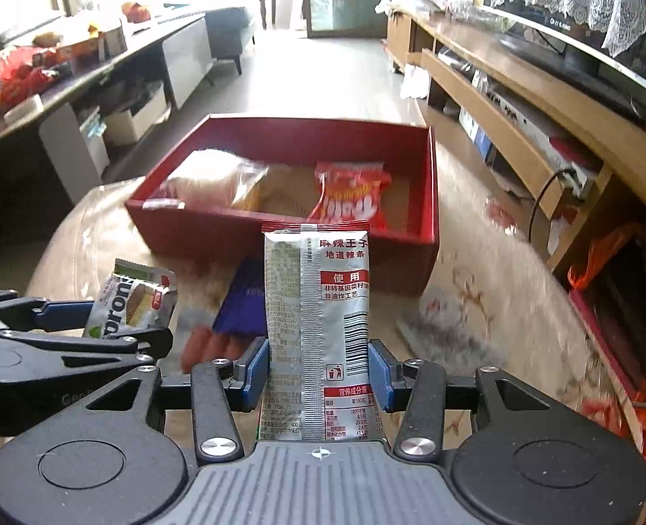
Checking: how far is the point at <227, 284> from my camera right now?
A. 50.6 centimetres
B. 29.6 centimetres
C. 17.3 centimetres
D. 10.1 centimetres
B
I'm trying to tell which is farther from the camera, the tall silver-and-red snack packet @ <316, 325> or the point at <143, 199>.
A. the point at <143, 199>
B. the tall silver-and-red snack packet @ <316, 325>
A
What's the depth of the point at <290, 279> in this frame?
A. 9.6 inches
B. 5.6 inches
B
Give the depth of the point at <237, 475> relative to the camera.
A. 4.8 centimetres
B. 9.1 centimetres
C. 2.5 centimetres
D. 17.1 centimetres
A
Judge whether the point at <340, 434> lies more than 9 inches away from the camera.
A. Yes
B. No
B
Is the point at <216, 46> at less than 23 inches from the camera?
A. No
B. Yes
A
